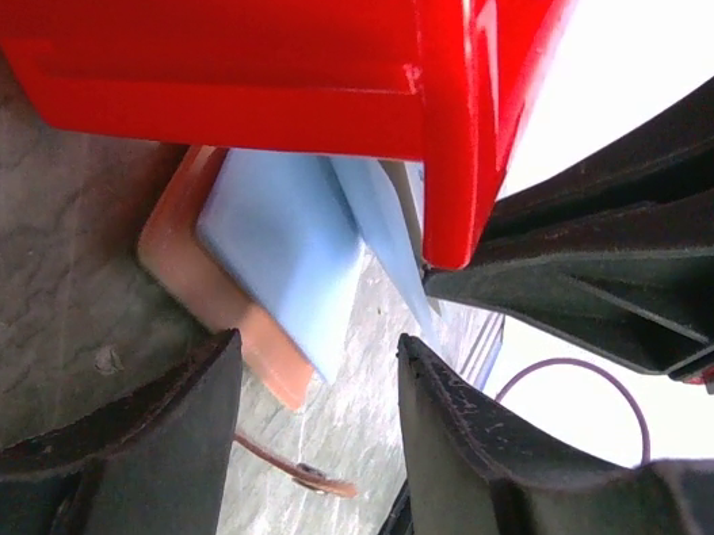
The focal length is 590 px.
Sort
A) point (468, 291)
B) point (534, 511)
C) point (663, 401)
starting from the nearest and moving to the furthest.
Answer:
1. point (534, 511)
2. point (468, 291)
3. point (663, 401)

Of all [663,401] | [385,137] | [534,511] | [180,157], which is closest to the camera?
[534,511]

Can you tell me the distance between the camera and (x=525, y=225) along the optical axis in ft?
0.539

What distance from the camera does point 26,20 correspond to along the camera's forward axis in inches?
2.96

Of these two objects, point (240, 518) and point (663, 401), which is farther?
point (663, 401)

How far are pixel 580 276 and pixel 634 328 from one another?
0.111ft

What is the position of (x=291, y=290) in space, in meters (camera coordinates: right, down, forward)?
(-0.019, 0.007, 0.173)

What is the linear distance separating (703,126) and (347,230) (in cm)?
10.8

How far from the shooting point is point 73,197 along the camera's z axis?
0.110 m

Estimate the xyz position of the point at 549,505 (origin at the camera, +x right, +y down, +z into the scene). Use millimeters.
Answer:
(15, 18, 44)

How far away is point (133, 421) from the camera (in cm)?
8.7

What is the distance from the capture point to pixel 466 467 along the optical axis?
71 mm

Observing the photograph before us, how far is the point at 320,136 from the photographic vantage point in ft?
0.245

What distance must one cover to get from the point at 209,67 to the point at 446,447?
6.0 centimetres

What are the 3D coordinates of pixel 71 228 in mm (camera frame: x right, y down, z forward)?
(-55, -7, 110)

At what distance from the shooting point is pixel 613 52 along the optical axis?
0.532 metres

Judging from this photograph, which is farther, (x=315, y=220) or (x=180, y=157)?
(x=315, y=220)

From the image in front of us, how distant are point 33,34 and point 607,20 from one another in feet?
1.815

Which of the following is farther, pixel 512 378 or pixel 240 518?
pixel 512 378

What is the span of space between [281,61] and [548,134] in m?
0.559

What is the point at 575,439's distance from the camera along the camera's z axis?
0.704m

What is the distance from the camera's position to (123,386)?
0.428 ft

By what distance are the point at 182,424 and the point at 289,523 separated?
6.07 inches
